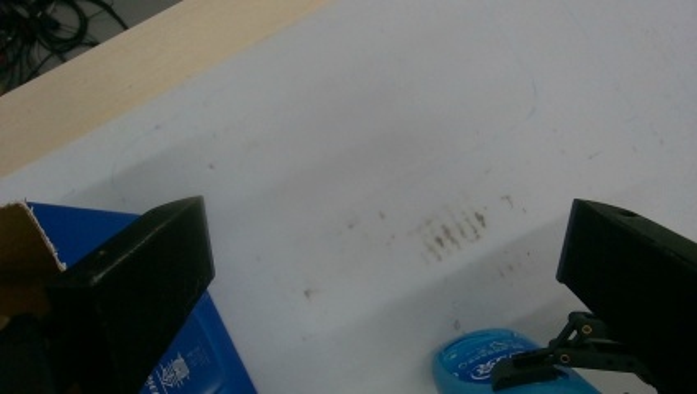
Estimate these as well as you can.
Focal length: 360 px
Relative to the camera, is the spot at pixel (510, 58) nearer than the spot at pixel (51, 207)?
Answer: nope
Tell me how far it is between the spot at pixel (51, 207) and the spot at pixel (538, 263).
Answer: Just about 15.1 inches.
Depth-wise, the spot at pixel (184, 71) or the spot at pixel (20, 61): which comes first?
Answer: The spot at pixel (184, 71), it seems.
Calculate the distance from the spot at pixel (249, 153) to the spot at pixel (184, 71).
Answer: Approximately 4.8 inches.
